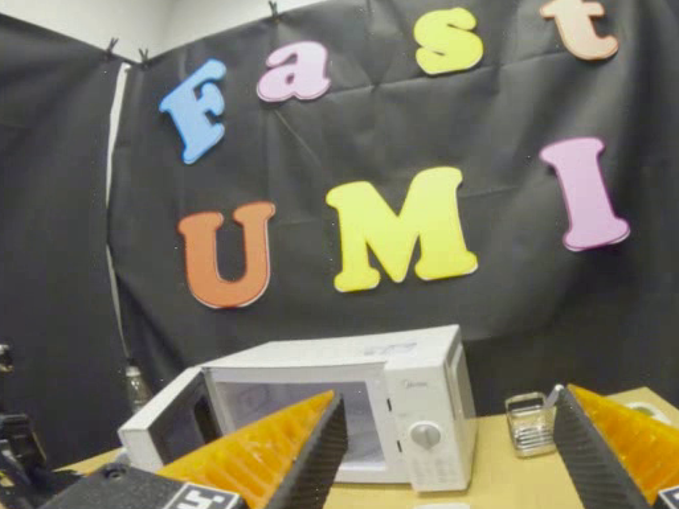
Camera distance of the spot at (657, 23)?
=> I'd estimate 74.1 cm.
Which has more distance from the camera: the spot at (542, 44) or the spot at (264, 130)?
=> I think the spot at (264, 130).
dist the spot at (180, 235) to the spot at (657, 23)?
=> It comes to 152.3 cm.
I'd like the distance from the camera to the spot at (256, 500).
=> It's about 9.1 cm away.
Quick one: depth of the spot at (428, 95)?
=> Maybe 103.8 cm.
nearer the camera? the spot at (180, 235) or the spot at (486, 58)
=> I'd say the spot at (486, 58).
